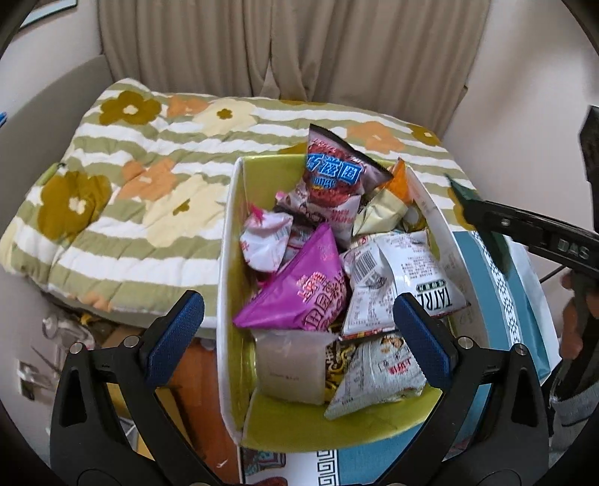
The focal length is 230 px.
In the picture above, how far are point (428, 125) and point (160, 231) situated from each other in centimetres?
162.2

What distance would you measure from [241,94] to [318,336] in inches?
50.95

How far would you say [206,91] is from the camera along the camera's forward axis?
1061 mm

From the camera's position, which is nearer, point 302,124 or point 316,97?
point 302,124

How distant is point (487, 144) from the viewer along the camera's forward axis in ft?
2.975

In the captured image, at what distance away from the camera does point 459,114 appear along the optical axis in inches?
42.75

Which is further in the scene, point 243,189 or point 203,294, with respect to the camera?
point 203,294

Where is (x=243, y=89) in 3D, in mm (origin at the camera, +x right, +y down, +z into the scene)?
(-313, -784, 1071)

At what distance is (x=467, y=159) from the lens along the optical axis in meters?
1.093

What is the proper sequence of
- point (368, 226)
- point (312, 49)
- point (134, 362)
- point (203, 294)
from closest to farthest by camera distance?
point (134, 362) → point (368, 226) → point (203, 294) → point (312, 49)

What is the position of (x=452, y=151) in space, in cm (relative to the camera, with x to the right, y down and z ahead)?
(101.8, -53.3, 122.4)

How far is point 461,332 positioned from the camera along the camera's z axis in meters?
0.206

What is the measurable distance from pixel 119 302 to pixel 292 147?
0.780 m

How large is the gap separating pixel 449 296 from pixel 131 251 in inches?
25.86

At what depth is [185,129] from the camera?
809 mm

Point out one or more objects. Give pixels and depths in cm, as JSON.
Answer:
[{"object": "green bin", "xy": [230, 262], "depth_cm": 19.9}, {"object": "white-and-red pack", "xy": [378, 374], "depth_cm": 15.5}, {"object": "pale pink packet", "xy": [290, 368], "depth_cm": 18.8}, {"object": "magenta bag", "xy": [300, 295], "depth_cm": 20.4}]

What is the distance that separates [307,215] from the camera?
0.864 ft

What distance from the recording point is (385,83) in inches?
42.98
